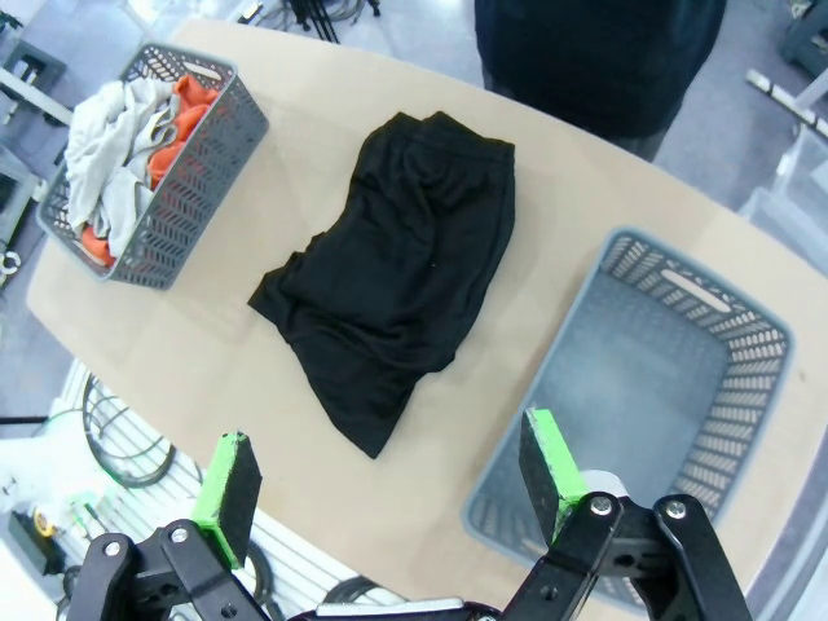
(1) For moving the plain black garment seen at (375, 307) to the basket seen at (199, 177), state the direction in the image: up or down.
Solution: up
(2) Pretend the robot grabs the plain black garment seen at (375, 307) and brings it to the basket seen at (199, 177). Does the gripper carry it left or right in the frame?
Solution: left
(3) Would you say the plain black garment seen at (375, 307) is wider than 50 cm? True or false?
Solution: false
